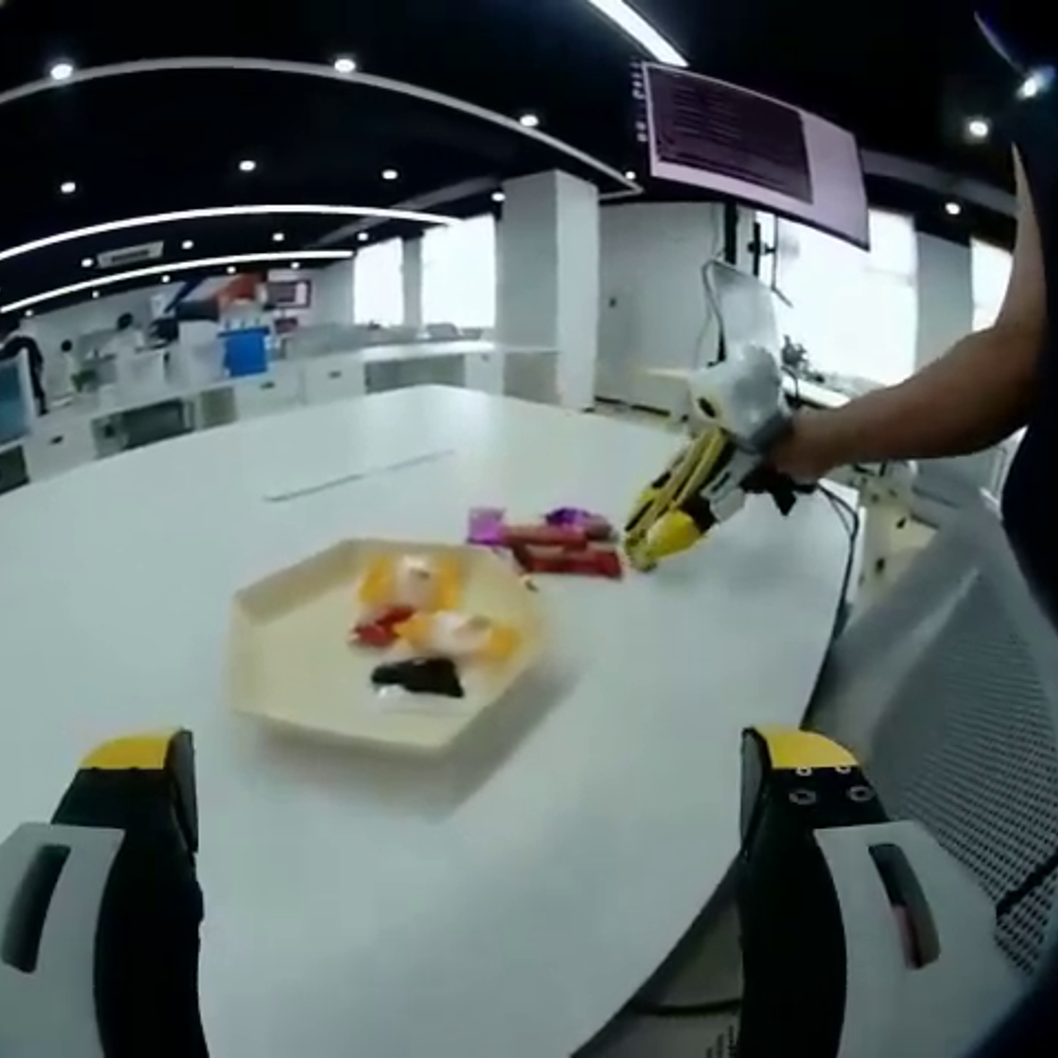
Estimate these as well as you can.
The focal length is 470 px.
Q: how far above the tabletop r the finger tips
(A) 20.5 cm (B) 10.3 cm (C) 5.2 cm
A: (B)
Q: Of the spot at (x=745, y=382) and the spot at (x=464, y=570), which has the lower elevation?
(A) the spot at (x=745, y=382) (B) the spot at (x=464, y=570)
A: (B)
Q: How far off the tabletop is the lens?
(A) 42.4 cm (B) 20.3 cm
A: (B)
